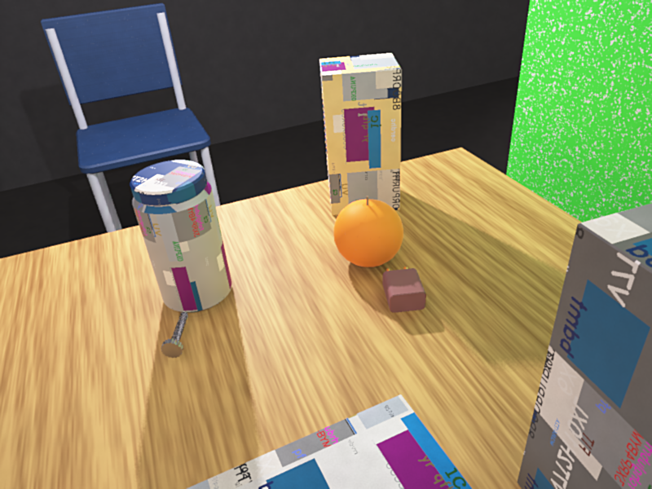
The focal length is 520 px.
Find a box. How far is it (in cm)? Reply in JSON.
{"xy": [362, 129], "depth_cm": 60.5}
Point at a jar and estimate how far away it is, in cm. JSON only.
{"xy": [182, 235], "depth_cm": 47.2}
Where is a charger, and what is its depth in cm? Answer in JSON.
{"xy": [403, 290], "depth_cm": 49.9}
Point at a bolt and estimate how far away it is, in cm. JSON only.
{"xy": [174, 344], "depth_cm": 46.7}
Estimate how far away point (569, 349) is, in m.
0.27
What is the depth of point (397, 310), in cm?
50.5
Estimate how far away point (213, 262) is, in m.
0.51
